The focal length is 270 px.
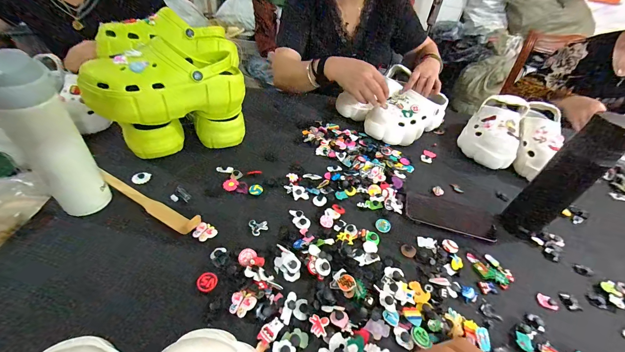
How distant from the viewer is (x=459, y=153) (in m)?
0.685

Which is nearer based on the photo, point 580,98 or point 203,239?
point 203,239

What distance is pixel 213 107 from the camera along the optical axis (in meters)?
0.495

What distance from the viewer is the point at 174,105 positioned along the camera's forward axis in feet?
1.483

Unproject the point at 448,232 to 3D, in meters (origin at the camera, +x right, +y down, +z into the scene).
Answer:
(0.246, 0.103, 0.484)

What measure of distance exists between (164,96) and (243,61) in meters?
1.996

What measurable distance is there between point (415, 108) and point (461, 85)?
2.109m

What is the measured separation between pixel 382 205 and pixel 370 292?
18.4cm

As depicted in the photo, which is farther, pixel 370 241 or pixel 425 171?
pixel 425 171

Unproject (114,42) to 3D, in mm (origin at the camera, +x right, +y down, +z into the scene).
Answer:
(-369, -248, 497)

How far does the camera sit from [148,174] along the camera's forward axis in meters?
0.483

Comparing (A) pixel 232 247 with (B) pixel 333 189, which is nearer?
(A) pixel 232 247

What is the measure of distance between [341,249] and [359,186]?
15.9cm

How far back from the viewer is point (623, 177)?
0.681 m

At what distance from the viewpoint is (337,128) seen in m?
0.691

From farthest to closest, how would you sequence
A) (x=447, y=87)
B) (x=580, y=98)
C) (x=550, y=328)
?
(x=447, y=87) > (x=580, y=98) > (x=550, y=328)

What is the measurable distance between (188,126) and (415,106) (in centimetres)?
53.4

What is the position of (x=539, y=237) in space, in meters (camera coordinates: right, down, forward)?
(0.428, 0.116, 0.504)

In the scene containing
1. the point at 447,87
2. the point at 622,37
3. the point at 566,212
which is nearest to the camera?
the point at 566,212

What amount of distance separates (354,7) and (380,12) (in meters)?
0.095

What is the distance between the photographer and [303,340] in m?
0.322

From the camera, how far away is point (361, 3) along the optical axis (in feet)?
2.732

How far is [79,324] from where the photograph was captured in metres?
0.339
